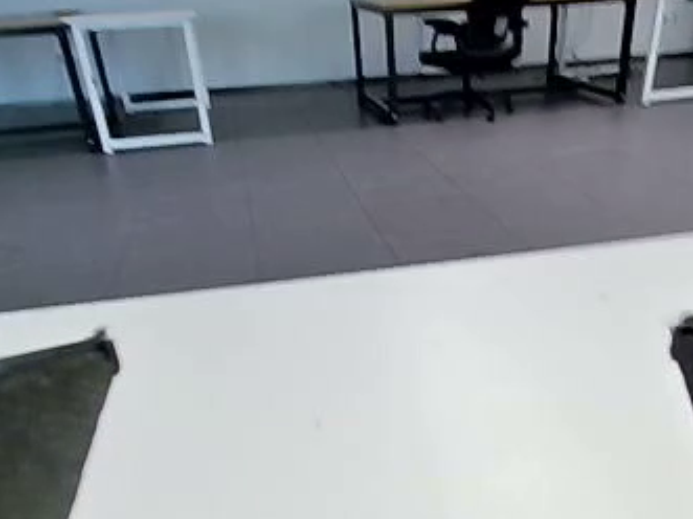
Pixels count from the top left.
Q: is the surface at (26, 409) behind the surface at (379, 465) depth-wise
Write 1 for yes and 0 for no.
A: 0
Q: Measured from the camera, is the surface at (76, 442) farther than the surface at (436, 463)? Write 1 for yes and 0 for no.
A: 0
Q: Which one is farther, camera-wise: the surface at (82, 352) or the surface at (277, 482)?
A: the surface at (277, 482)
